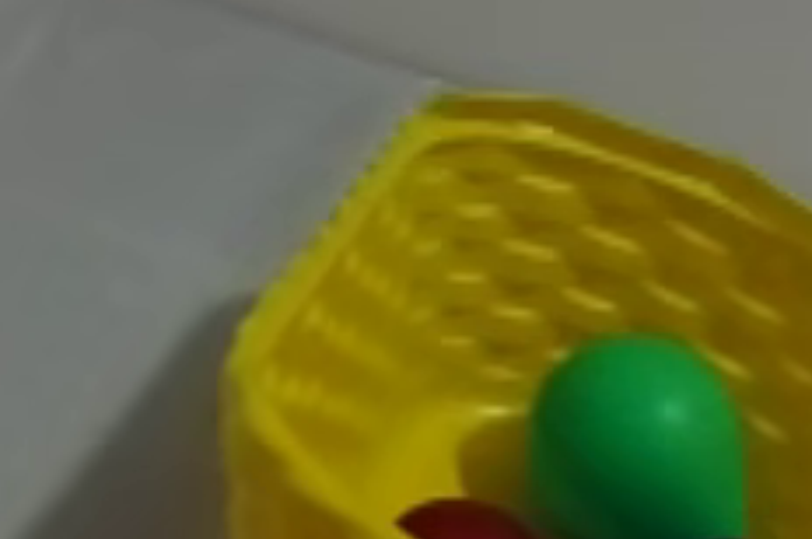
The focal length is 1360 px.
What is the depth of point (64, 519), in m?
0.36
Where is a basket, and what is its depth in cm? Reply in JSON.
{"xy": [540, 232], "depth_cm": 42.2}
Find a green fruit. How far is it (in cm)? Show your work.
Pixel: (631, 418)
Endpoints: (530, 451), (740, 451)
Apparent size = 740 − 530 = 210 px
Physical size ≈ 6.0 cm
Depth = focal length × physical size ÷ apparent size = 1360 × 6.0 ÷ 210 = 38.9 cm
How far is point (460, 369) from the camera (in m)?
0.42
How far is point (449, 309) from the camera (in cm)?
41.6
